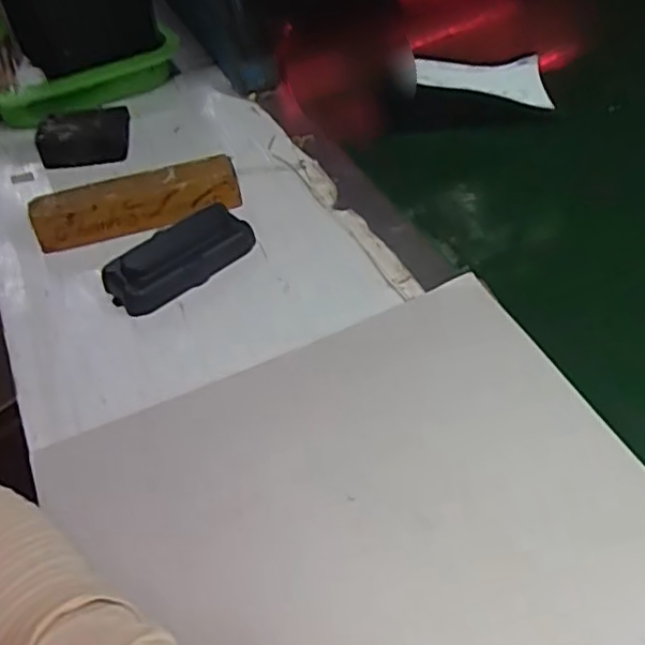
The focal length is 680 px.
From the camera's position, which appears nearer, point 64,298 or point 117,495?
point 117,495

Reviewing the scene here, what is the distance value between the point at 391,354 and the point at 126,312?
0.189 m

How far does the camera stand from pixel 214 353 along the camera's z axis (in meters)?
0.449

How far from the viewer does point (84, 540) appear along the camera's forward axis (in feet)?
1.208

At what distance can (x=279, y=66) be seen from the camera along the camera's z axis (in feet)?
2.740

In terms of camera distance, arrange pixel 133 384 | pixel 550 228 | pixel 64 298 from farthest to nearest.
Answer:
pixel 550 228, pixel 64 298, pixel 133 384

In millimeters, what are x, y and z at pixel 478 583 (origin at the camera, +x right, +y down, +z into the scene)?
(75, 126, 330)

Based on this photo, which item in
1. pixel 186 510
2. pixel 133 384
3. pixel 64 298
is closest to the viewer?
pixel 186 510

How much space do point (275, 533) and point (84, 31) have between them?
0.495 meters

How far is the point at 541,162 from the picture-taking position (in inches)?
29.07

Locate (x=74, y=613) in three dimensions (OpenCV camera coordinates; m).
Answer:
(-0.101, 0.119, 0.280)

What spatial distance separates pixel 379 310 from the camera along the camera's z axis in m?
0.467

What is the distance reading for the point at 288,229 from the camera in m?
0.529

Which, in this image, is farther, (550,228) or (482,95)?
(550,228)

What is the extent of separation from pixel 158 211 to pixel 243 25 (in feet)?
0.954

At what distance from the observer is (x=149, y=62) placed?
654 mm

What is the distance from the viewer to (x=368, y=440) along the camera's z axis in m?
0.392

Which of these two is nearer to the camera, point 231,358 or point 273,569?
point 273,569

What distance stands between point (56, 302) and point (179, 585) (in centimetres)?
23.6

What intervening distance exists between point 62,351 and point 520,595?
1.044ft

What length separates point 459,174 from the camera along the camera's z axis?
2.459 feet

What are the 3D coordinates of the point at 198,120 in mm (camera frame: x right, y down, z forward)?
(-114, -187, 633)

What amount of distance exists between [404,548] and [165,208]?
0.318 metres
